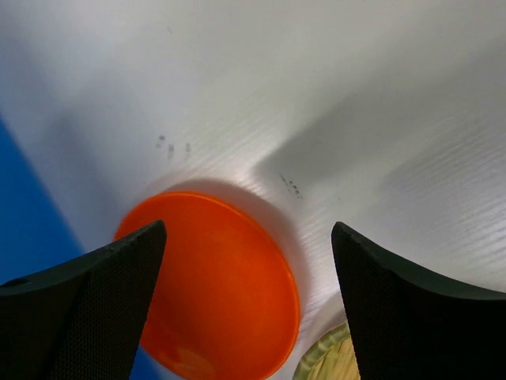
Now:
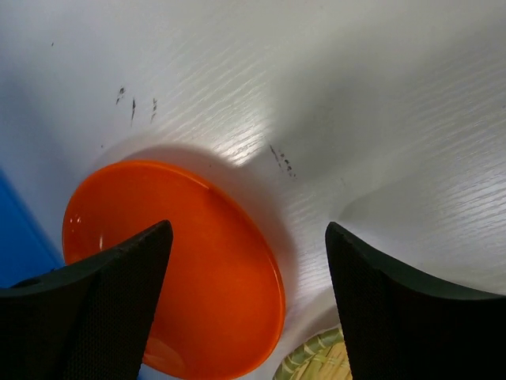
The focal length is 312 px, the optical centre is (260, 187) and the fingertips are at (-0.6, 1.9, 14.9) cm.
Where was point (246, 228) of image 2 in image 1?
[265, 242]
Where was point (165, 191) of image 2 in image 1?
[196, 214]
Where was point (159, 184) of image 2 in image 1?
[191, 210]
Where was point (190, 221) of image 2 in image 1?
[216, 238]
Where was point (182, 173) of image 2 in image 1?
[209, 199]
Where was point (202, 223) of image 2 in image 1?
[226, 240]
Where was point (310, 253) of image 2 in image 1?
[320, 263]
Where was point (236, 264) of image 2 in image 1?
[257, 275]
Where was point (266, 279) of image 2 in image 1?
[282, 287]
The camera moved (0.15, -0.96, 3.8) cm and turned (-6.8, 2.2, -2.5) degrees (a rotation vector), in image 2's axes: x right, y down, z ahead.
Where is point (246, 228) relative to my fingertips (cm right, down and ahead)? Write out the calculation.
Same point in image 1: (265, 242)
Lens distortion: small
Corrected for the turn = (265, 242) rotated by (6.8, -2.2, 2.5) degrees = (251, 204)
Parallax in y = 204 - 228 = -24 px
Pixels from centre = 204 - 187 = 17 px
Depth = (focal length * move down - pixels from centre * move ahead) / parallax = (312 * (-0.96) - 17 * 3.8) / (-24) = (-299.52 - 64.6) / (-24) = -364.12 / (-24) = 15.2 cm
Right of the camera = (x - centre x) * depth / focal length = (246 - 260) * 15.2 / 312 = -0.7 cm
Down from the camera = (y - centre y) * depth / focal length = (228 - 187) * 15.2 / 312 = 2.0 cm
Offset = (right, down, depth) - fingertips = (-0.7, 2.0, 15.2) - (-0.6, 1.9, 14.9) = (-0.1, 0.1, 0.3) cm
Between the fingers? yes
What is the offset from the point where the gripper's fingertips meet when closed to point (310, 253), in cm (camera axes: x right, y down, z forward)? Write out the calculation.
Same point in image 1: (320, 263)
Lens distortion: small
Corrected for the turn = (320, 263) rotated by (6.8, -2.2, 2.5) degrees = (304, 227)
Parallax in y = 227 - 253 = -26 px
Pixels from centre = 227 - 187 = 40 px
Depth = (focal length * move down - pixels from centre * move ahead) / parallax = (312 * (-0.96) - 40 * 3.8) / (-26) = (-299.52 - 152) / (-26) = -451.52 / (-26) = 17.4 cm
Right of the camera = (x - centre x) * depth / focal length = (310 - 260) * 17.4 / 312 = 2.8 cm
Down from the camera = (y - centre y) * depth / focal length = (253 - 187) * 17.4 / 312 = 3.7 cm
Offset = (right, down, depth) - fingertips = (2.8, 3.7, 17.4) - (-0.6, 1.9, 14.9) = (3.4, 1.8, 2.5) cm
Between the fingers? no
